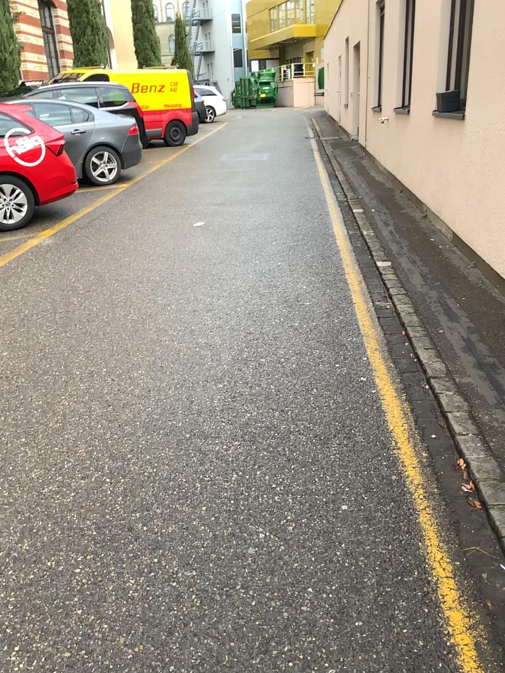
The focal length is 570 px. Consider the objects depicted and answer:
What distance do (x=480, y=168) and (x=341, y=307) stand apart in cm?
160

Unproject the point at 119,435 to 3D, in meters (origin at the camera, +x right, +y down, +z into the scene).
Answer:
(-0.63, 0.46, 2.67)

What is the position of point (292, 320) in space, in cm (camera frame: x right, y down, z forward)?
(28, -11, 389)

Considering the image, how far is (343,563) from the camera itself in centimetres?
194

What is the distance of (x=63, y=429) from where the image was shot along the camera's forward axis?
2.72 meters

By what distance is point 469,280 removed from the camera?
4333mm

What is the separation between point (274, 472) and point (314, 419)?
1.51ft

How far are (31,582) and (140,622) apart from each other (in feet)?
1.38

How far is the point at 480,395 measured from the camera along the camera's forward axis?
9.20 ft

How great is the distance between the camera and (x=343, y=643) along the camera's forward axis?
1.68m

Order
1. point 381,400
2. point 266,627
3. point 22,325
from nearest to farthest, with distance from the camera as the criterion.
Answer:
point 266,627 → point 381,400 → point 22,325

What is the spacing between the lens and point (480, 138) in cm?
437

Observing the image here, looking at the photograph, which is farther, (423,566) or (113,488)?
(113,488)

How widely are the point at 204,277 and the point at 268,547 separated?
294 centimetres

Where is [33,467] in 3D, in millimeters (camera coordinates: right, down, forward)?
(-946, 566, 2463)

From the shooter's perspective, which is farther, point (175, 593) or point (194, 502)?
point (194, 502)

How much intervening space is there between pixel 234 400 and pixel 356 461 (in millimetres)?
761

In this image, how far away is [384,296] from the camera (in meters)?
4.30

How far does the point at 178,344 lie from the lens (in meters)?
3.56

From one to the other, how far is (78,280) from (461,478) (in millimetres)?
3479

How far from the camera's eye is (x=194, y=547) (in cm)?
202

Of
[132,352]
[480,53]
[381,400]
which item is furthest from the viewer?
[480,53]

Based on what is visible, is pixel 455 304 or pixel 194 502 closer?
pixel 194 502
